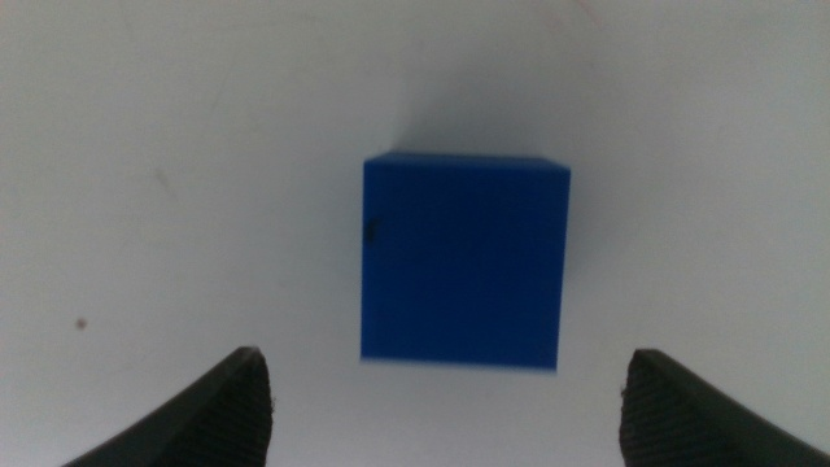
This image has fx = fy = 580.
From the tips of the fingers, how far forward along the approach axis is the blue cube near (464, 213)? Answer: 3.5 cm
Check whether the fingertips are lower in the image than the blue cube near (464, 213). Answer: yes
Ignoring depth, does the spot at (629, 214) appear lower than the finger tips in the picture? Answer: no
